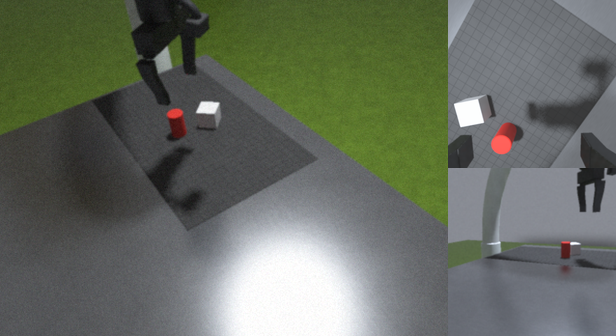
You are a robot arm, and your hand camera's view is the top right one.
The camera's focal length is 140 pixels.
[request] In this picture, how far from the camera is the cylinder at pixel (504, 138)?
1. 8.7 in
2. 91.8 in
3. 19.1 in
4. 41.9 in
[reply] 1
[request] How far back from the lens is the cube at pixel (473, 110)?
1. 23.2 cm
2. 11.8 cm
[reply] 1
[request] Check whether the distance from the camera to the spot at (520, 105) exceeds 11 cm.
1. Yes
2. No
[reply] 1
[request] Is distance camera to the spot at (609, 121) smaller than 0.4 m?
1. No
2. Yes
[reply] 2
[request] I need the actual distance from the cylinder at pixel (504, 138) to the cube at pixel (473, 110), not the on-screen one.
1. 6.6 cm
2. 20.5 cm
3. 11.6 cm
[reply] 1
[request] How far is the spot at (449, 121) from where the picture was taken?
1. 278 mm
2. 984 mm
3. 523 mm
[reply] 1
